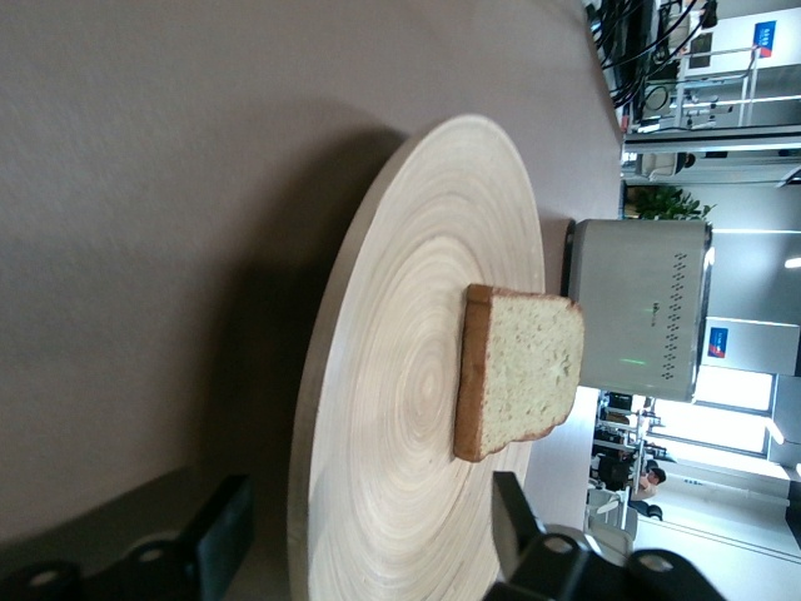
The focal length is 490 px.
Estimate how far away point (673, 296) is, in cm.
61.0
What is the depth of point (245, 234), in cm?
16.8
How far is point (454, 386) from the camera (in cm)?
30.9
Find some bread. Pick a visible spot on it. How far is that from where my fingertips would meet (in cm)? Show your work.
Where the fingertips would meet: at (373, 489), depth ≈ 16.4 cm
Bread: at (521, 337), depth ≈ 33.8 cm
Forward = object depth - fingertip depth = 33.8 - 16.4 = 17.4 cm
Right of the fingertips ≈ 9.2 cm
Down from the fingertips ≈ -4.0 cm
Distance = sqrt(forward^2 + right^2 + down^2) = sqrt(17.4^2 + 9.2^2 + (-4.0)^2) = 20.1 cm
